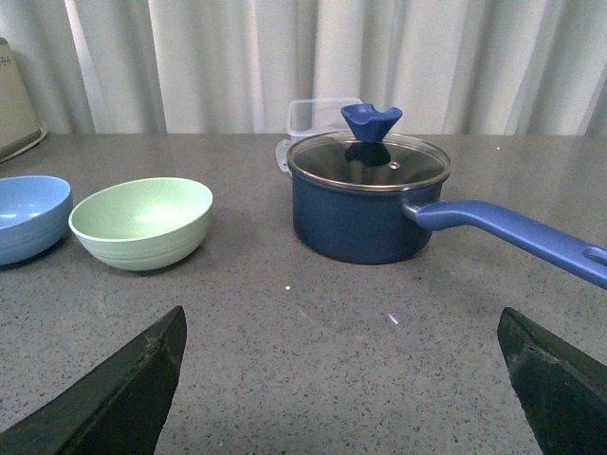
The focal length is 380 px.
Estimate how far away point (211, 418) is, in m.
0.243
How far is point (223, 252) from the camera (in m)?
0.407
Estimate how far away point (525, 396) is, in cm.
8.9
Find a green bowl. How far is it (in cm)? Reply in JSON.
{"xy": [137, 225], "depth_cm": 43.0}
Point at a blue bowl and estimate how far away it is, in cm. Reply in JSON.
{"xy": [36, 203], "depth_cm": 44.9}
